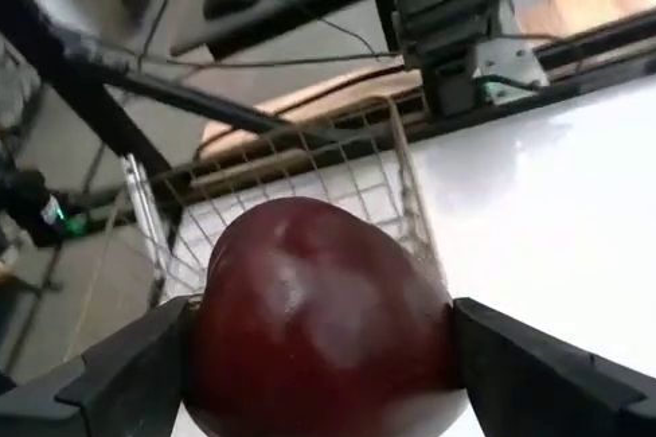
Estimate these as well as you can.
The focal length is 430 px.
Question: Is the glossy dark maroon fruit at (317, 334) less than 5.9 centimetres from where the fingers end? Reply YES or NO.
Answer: YES

